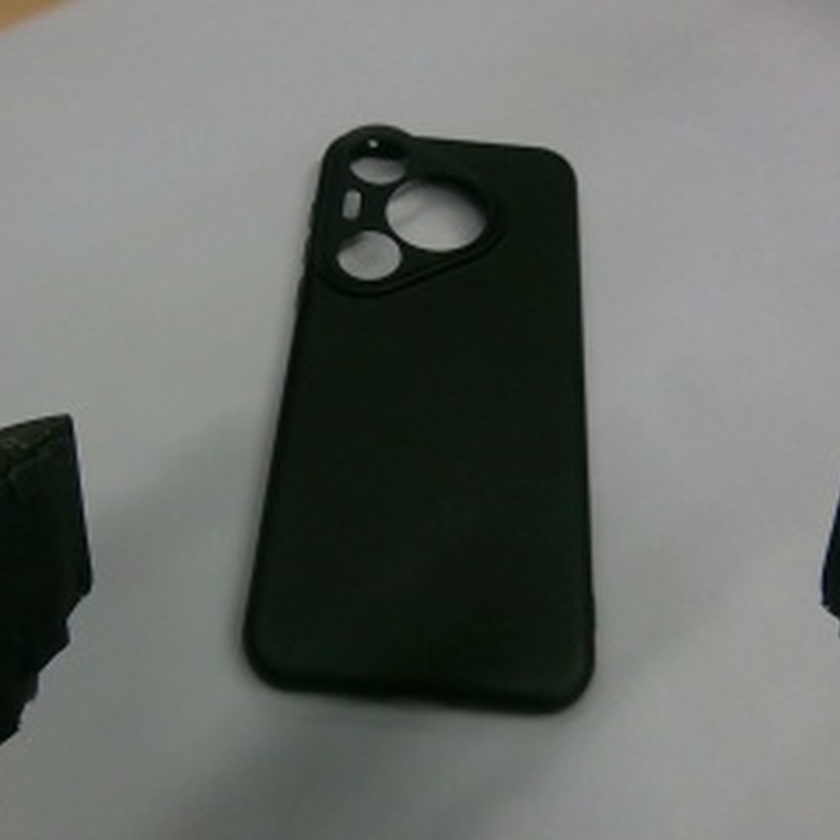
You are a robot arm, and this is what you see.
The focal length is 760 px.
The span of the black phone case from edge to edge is 7.5 centimeters.
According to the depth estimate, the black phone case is 17.5 centimeters from the camera.
